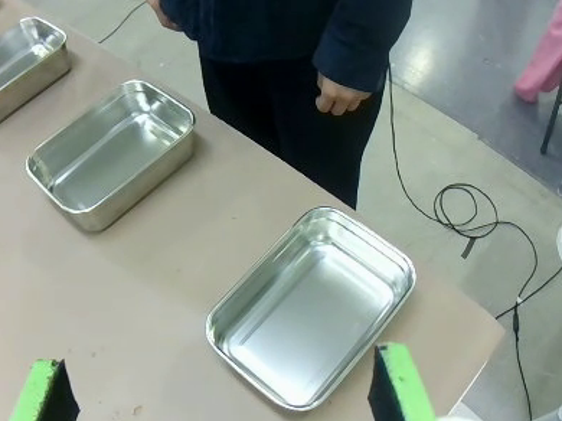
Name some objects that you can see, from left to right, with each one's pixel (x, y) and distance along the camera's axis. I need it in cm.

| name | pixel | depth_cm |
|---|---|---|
| shallow metal tray | [95, 169] | 62.8 |
| shallow metal tray | [294, 328] | 49.9 |

